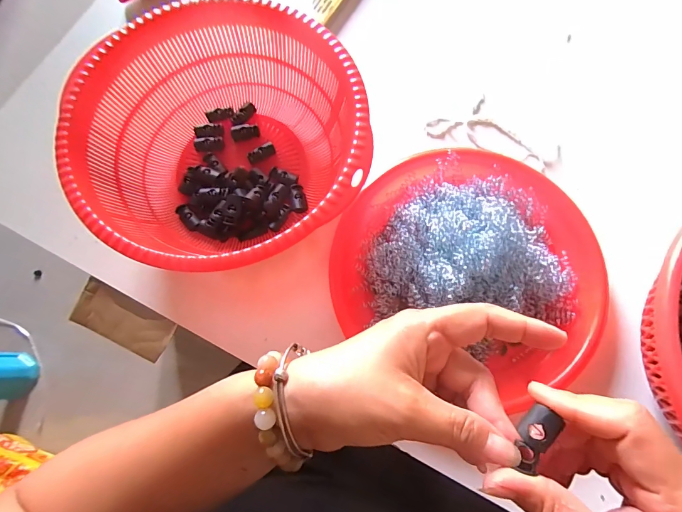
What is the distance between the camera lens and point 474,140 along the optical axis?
378 millimetres

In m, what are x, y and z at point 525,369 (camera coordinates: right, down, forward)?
(0.153, 0.095, 0.308)

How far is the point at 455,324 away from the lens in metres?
0.196

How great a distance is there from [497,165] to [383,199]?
0.109 meters

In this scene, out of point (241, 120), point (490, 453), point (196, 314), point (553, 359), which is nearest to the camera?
point (490, 453)

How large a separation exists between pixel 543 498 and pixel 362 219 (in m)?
0.239

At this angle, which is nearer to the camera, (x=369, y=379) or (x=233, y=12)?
(x=369, y=379)

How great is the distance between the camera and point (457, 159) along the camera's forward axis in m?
0.346

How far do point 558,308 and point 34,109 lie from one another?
61.6cm

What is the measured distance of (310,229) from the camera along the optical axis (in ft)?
0.851

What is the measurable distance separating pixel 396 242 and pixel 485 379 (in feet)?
0.510

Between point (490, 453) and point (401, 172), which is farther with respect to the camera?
point (401, 172)

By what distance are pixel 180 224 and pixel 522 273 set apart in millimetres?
299

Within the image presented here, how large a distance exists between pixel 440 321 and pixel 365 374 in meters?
0.049

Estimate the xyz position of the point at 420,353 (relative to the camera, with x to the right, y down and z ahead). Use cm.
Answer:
(4.0, 5.0, 18.9)

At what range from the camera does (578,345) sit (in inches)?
11.90

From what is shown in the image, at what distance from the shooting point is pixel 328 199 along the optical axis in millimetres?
268

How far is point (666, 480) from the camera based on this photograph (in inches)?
5.76

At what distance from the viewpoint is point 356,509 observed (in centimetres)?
30.4

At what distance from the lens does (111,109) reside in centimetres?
32.9

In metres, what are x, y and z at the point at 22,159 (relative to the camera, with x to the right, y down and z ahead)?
(-0.363, -0.110, 0.427)

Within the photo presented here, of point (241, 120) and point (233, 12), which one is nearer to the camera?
point (233, 12)

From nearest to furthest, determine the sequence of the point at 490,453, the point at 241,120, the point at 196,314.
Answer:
the point at 490,453 → the point at 196,314 → the point at 241,120
